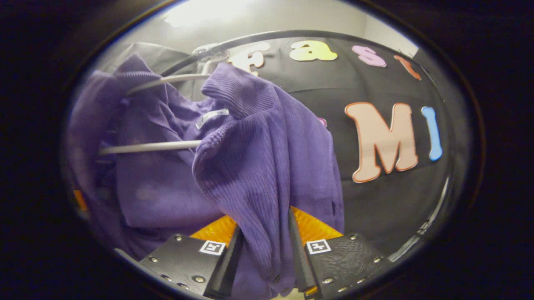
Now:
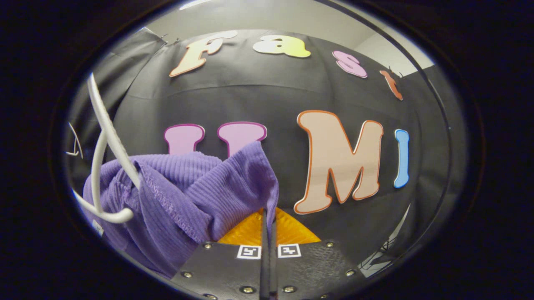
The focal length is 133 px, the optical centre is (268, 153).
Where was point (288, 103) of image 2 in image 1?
[335, 100]
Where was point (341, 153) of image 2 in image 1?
[381, 131]
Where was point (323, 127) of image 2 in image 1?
[363, 114]
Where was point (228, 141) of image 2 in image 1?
hidden
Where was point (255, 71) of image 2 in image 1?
[303, 78]
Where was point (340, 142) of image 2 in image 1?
[378, 124]
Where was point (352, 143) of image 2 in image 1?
[388, 123]
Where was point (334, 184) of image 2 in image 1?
[380, 157]
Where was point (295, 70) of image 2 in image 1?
[332, 72]
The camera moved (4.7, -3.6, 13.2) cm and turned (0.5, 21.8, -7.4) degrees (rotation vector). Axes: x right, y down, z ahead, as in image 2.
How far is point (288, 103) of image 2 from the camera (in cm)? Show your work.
Match in image 1: (335, 100)
Lens distortion: too large to triangulate
Estimated depth ≈ 32.3 cm
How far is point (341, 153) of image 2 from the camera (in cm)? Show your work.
Match in image 1: (381, 131)
Lens distortion: too large to triangulate
Estimated depth ≈ 31.1 cm
